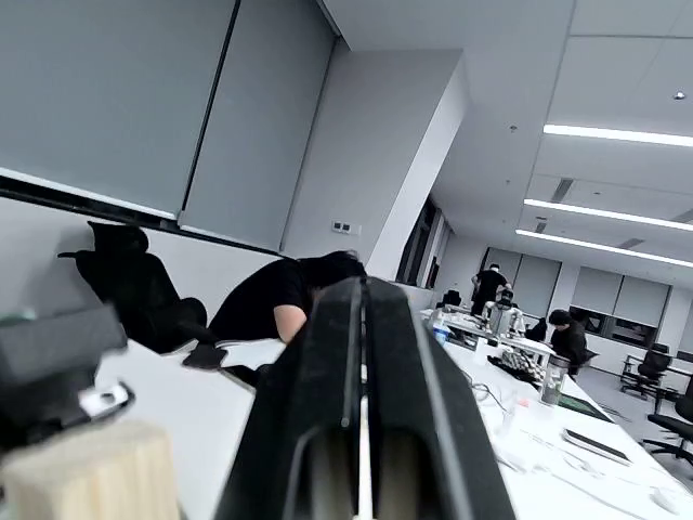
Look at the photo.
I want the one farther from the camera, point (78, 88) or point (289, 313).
Point (78, 88) is the more distant one.
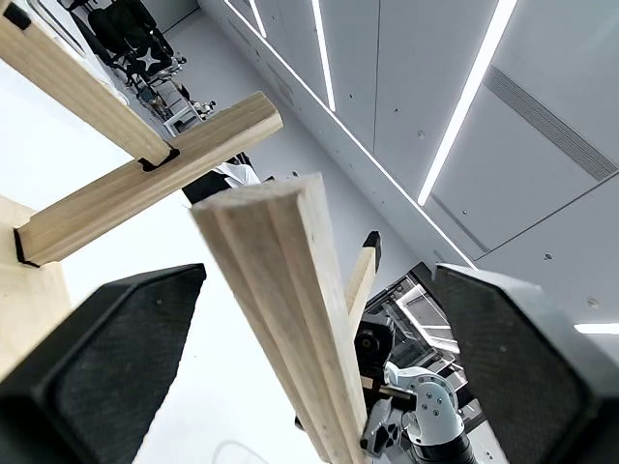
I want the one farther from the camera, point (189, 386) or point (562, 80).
Point (562, 80) is the more distant one.
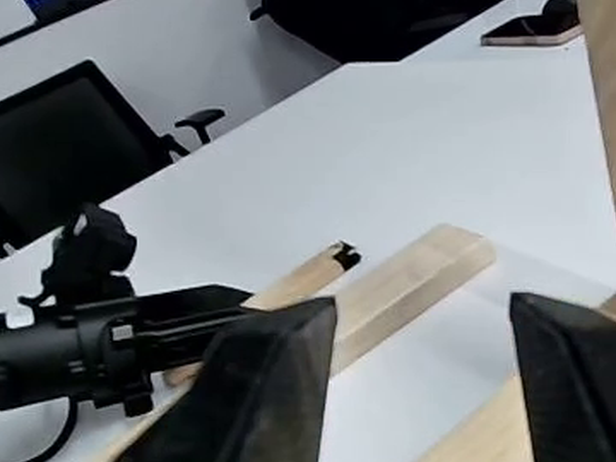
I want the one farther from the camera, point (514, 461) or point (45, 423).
Point (45, 423) is the more distant one.
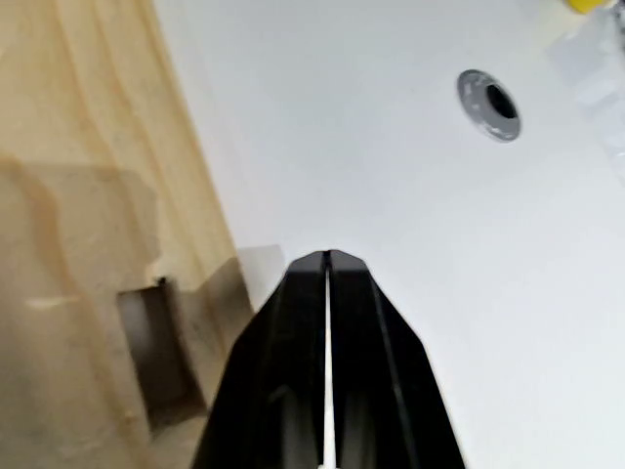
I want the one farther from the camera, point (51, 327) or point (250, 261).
Point (250, 261) is the more distant one.
